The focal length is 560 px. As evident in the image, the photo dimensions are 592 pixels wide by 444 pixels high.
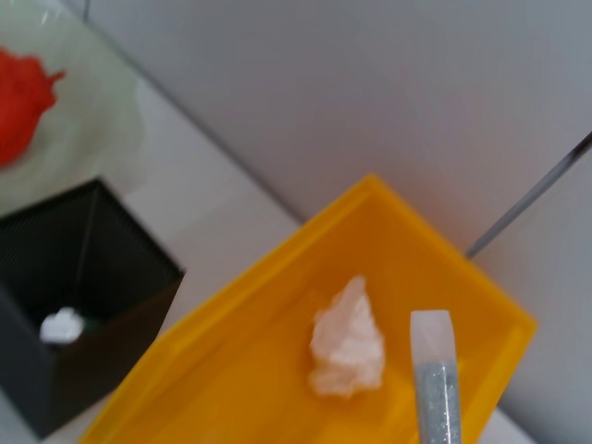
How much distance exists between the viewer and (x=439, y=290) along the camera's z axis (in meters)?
0.367

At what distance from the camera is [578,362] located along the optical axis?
1.279 feet

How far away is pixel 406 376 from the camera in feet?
1.375

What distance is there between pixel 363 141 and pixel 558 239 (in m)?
0.145

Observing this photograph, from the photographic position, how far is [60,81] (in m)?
0.431

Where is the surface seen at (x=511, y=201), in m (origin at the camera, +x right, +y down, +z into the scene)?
(0.135, -0.014, 0.363)

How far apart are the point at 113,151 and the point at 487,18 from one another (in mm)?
270

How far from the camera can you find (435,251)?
0.354 meters

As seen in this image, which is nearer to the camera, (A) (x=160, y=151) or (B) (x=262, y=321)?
(B) (x=262, y=321)

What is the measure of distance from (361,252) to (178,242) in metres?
0.140

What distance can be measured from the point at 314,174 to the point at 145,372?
24.3 centimetres

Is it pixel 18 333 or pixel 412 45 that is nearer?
pixel 18 333

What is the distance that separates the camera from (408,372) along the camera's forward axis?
0.417 m

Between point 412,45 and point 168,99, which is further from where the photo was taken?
point 168,99

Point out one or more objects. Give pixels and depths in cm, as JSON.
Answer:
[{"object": "pen holder", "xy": [103, 278], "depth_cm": 33.0}, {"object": "paper ball", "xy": [346, 338], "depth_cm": 36.7}]

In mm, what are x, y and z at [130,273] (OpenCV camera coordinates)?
(-93, 27, 307)

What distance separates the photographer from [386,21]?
13.88 inches

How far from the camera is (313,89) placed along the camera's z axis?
410 mm
